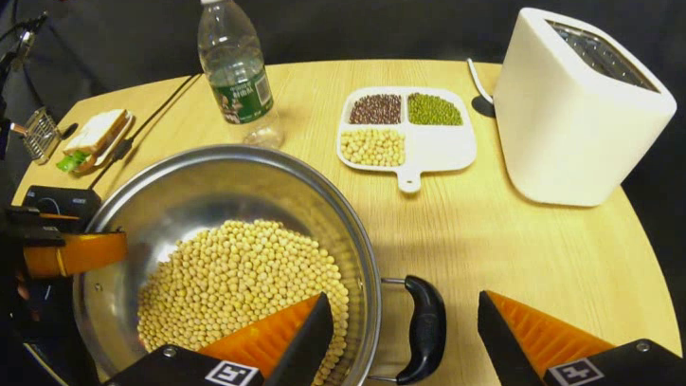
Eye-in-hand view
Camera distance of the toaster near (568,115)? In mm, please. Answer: 179
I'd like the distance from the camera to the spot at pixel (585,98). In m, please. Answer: 0.158
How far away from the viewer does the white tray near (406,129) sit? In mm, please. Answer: 355
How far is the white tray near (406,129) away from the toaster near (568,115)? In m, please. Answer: 0.201
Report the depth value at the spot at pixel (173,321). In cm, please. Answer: 22.6
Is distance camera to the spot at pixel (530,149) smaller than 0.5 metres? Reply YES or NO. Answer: YES
